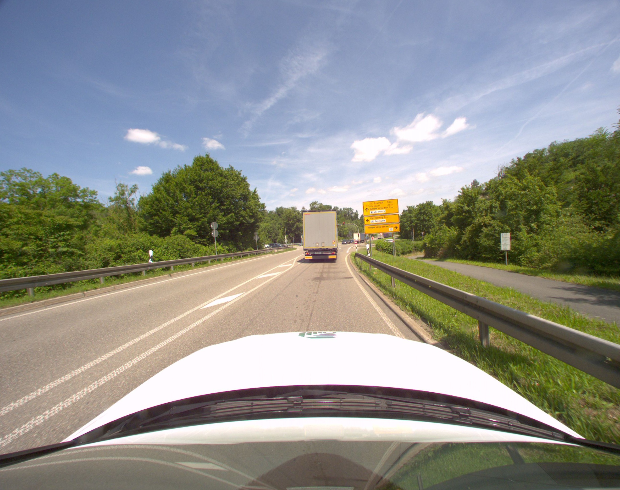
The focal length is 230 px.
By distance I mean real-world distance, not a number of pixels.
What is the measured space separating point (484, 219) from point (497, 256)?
3499 mm

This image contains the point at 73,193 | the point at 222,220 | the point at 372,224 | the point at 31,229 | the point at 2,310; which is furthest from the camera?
the point at 73,193

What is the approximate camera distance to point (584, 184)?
29988 mm

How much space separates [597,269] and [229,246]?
25683 millimetres

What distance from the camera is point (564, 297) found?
18.2 ft

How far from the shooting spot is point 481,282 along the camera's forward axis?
23.7ft

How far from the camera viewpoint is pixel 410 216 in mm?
78326

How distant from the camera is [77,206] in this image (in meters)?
22.7

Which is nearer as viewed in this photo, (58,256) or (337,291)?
(337,291)

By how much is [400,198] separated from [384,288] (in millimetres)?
14885

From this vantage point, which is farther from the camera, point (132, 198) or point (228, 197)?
point (132, 198)

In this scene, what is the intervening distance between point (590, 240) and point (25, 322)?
716 inches

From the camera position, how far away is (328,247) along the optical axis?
55.8 feet

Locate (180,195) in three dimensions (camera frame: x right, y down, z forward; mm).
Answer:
(-12289, -4411, 21340)

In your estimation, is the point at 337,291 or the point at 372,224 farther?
the point at 372,224

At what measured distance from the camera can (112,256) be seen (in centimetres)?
1139

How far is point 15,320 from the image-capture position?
4.92 metres

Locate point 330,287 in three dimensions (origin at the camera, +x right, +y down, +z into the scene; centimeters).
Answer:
(57, 148, 801)

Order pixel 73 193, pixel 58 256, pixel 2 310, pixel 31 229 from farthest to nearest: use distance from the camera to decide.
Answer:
pixel 73 193 → pixel 58 256 → pixel 31 229 → pixel 2 310

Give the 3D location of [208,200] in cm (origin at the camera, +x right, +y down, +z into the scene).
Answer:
(-978, -390, 2149)

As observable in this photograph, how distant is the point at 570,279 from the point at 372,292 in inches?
266

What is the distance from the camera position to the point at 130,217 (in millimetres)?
36684

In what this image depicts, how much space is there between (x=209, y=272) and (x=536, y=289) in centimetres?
1366
